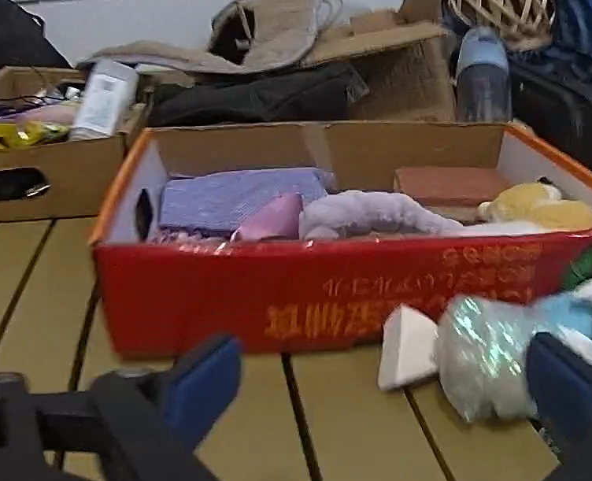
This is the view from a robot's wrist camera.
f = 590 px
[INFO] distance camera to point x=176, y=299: 0.298 meters
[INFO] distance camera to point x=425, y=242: 0.297 meters
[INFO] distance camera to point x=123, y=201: 0.353 meters
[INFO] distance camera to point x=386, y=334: 0.306 meters
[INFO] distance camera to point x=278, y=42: 0.671 meters
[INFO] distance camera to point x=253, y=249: 0.290 meters
